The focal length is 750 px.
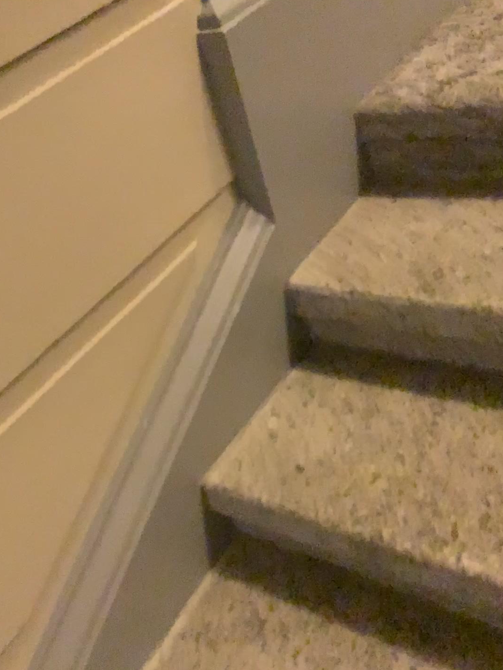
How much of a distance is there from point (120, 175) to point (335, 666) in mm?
737

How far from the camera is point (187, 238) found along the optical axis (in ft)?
3.79

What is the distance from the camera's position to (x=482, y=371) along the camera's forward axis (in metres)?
1.20

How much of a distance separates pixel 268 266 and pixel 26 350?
46 cm

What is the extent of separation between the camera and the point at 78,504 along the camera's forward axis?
1.05 meters

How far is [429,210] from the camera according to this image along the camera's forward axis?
4.39 ft

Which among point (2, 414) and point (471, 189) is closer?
point (2, 414)

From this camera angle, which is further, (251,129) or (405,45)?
(405,45)

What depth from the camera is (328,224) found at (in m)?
1.39

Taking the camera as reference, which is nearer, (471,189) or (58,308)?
(58,308)

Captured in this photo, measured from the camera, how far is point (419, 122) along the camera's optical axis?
4.38 feet

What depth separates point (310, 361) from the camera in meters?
1.35

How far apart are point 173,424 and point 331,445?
0.81ft

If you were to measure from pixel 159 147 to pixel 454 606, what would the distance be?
0.77 meters

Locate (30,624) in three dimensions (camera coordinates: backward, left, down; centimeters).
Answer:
(-100, 30, 39)

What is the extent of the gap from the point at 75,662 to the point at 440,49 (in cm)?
127

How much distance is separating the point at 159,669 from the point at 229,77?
34.8 inches

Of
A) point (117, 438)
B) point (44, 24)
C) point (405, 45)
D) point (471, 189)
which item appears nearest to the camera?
point (44, 24)

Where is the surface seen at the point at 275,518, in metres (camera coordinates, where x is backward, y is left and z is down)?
(-1.11, -0.04, 0.27)

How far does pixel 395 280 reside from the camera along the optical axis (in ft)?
3.94

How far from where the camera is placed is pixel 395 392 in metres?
1.23

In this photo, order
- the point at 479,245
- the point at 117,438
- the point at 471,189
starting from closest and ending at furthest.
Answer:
1. the point at 117,438
2. the point at 479,245
3. the point at 471,189

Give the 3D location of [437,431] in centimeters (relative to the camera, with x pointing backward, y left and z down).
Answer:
(-113, -28, 14)
